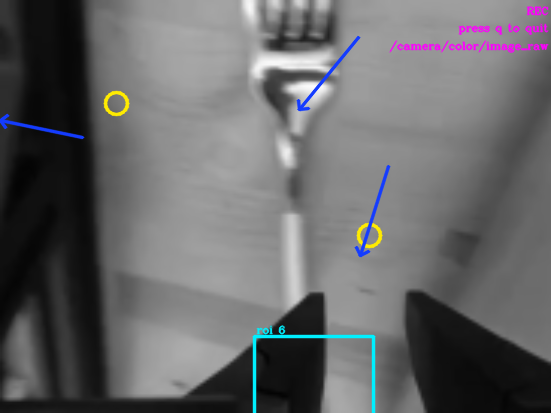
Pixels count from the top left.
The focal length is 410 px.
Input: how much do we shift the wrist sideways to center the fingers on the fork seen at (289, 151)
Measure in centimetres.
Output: 2.1 left
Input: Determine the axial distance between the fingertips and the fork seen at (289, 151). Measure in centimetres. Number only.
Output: 4.2
